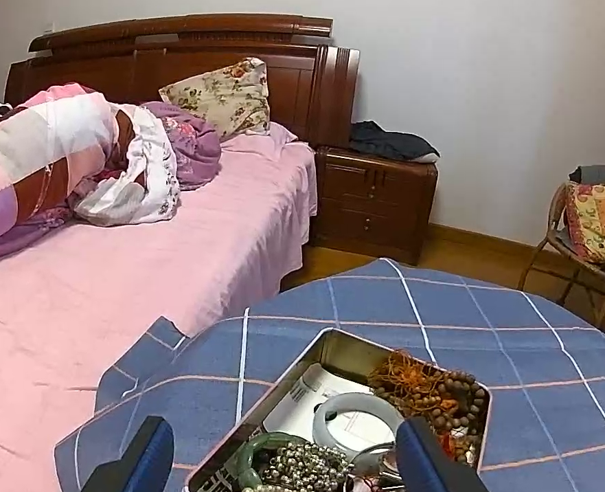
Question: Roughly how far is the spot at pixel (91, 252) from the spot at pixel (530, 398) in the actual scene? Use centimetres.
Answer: 82.4 cm.

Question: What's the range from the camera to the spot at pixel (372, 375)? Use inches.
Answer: 13.2 in.

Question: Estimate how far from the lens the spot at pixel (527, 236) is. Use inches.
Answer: 86.6 in.

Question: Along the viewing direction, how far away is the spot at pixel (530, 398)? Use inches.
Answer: 13.7 in.

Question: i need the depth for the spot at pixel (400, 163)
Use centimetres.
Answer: 182.1 cm.

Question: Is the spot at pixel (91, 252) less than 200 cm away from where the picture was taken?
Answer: Yes.

